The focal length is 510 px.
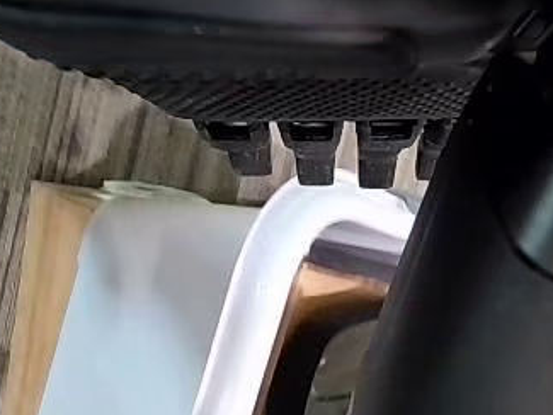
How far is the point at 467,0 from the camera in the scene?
0.154ft

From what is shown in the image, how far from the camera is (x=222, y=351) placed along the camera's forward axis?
0.293 metres

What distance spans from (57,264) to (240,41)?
586 mm

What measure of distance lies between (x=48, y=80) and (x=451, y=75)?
2.048 feet

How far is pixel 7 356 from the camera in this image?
2.179ft

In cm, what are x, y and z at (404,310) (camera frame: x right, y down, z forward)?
(1.5, 1.2, 6.1)

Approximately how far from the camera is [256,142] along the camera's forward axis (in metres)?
0.139

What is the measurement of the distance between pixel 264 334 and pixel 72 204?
354 millimetres

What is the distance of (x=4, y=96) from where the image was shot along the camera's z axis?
598 mm

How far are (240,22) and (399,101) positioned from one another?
0.042 meters

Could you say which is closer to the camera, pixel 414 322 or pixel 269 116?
pixel 414 322

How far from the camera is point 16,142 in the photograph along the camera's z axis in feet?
2.015

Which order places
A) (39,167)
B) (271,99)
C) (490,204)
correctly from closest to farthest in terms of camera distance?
(490,204)
(271,99)
(39,167)

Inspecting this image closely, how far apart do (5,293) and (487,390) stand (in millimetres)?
681

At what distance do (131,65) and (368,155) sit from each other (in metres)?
0.091

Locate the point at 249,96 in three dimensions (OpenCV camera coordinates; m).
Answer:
(-0.004, -0.019, 0.092)

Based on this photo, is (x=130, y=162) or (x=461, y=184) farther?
(x=130, y=162)

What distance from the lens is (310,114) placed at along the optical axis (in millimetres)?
100

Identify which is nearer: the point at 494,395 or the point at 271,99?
the point at 494,395

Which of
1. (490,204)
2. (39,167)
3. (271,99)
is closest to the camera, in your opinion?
(490,204)

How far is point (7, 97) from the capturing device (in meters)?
0.600

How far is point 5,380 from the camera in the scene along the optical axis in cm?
66.9

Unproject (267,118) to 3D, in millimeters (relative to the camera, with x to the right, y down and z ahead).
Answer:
(-1, -18, 107)
